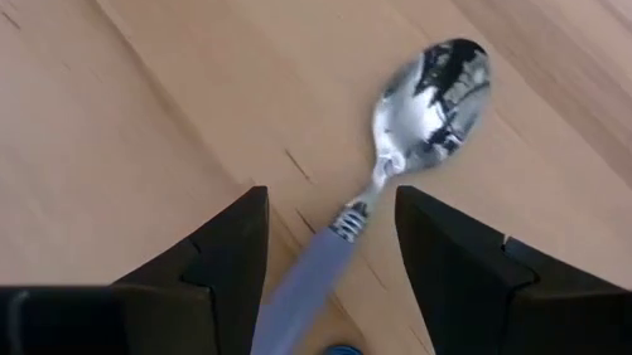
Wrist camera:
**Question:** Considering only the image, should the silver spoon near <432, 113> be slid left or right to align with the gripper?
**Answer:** left

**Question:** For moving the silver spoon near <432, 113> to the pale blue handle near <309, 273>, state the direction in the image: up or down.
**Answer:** down

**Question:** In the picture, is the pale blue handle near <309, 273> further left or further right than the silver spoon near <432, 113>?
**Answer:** left

